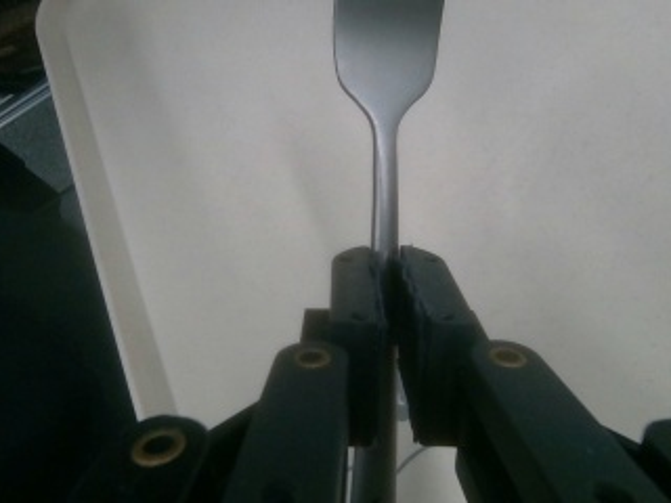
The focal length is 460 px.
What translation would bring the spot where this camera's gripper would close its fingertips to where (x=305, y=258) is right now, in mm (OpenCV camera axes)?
(-22, -4, 65)

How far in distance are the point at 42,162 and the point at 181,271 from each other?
113.2cm

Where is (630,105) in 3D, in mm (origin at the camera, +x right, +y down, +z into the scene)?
(106, -53, 161)

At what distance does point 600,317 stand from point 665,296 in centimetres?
2.1

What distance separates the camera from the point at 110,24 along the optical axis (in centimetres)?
24.2

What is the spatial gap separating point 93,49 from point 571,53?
9.04 inches

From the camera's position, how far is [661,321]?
0.459 feet

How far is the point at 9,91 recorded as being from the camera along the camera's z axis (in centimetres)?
115.9

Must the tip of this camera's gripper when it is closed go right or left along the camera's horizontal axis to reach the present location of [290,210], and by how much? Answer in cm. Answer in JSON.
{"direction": "left", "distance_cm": 2.9}

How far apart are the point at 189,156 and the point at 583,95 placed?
16.3cm

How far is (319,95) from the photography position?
19.6 centimetres

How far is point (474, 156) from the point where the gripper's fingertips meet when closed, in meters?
0.084

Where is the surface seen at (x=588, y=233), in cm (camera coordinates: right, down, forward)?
(8.6, -0.6, 15.3)

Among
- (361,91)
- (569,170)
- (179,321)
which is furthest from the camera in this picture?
(179,321)

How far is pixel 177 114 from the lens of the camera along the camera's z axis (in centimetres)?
21.3

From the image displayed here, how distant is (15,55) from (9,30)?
63mm

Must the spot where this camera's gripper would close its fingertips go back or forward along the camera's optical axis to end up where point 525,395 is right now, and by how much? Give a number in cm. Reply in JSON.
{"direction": "back", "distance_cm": 5.6}

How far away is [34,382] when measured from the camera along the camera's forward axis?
209 millimetres

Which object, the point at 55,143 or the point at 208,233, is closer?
the point at 208,233

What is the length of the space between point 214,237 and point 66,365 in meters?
0.098

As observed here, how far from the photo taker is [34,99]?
1162 millimetres

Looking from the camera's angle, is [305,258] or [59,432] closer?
[305,258]

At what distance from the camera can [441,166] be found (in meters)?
0.173

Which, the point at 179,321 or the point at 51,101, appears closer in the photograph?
the point at 179,321

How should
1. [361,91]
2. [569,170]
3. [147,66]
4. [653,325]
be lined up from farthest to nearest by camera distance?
[147,66], [569,170], [653,325], [361,91]

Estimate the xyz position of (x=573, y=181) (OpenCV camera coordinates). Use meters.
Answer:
(0.084, -0.025, 0.159)

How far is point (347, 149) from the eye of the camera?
0.608ft
